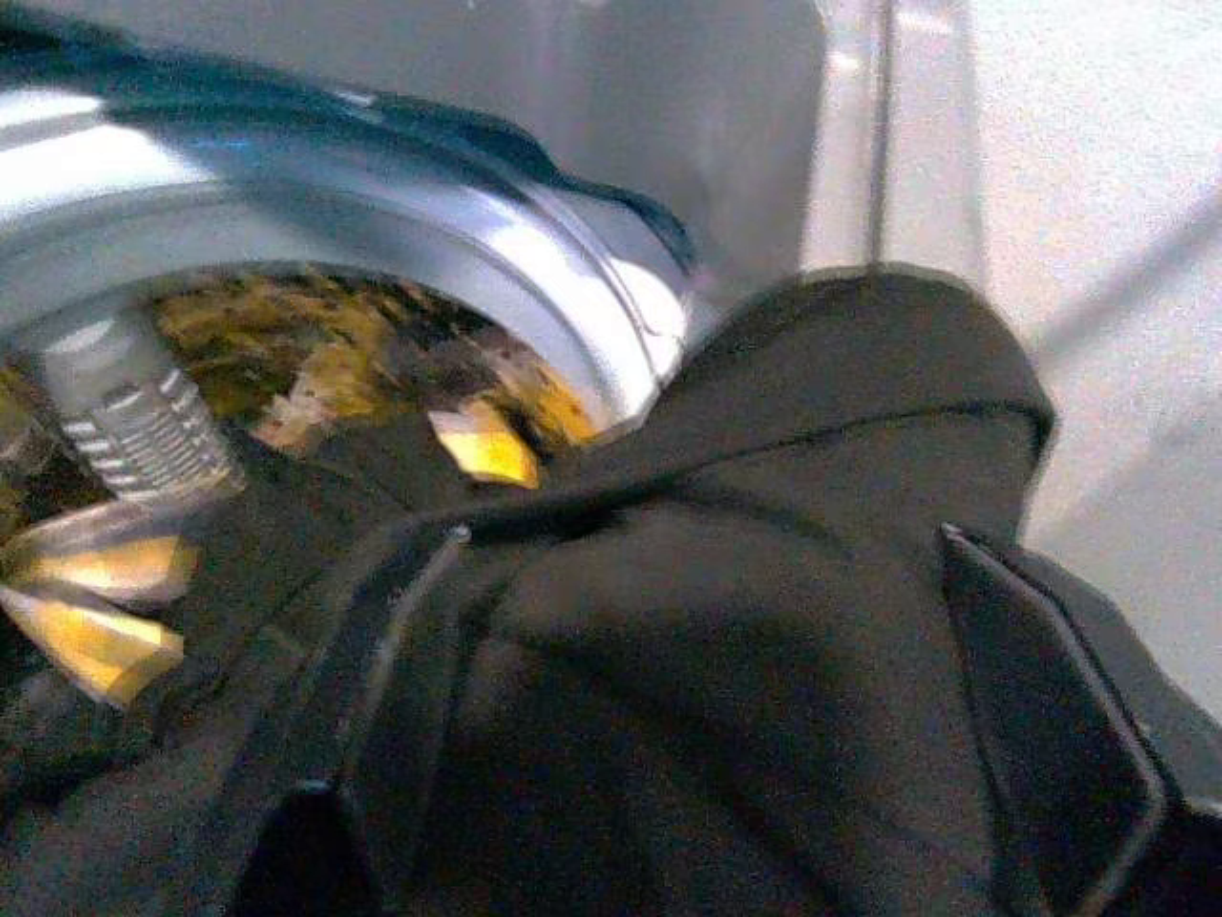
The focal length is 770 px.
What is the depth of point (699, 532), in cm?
10.9
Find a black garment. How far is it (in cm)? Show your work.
Pixel: (711, 715)
Endpoints: (449, 573), (948, 622)
Apparent size = √((948 − 449)² + (622 − 573)²) = 501 px
Real size ≈ 6.5 cm
Distance = focal length × real size ÷ apparent size = 770 × 6.5 ÷ 501 = 10.0 cm
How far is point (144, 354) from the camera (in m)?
0.44
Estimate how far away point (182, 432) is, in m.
0.49
